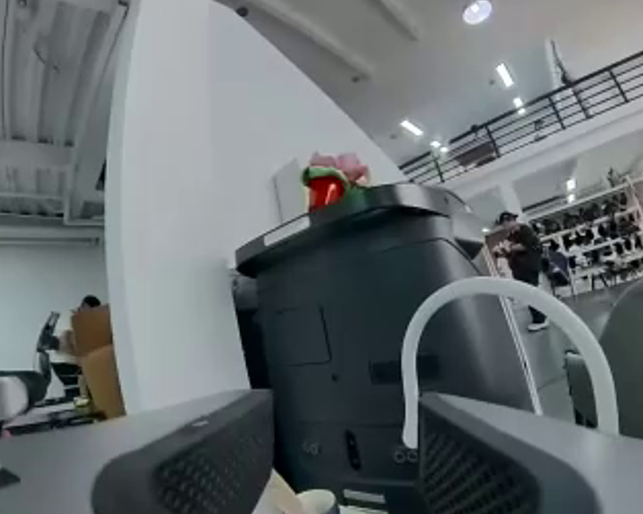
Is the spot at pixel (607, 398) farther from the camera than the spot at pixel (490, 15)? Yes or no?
no
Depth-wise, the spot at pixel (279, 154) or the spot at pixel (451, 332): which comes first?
spot at pixel (451, 332)
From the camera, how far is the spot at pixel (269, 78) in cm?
254.0
